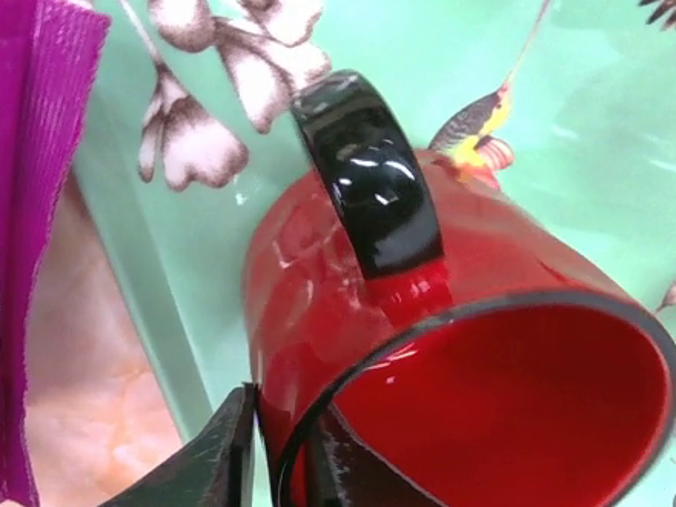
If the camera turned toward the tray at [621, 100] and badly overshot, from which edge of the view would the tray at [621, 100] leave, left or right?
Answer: left
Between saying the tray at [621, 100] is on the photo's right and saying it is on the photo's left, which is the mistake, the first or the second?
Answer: the second
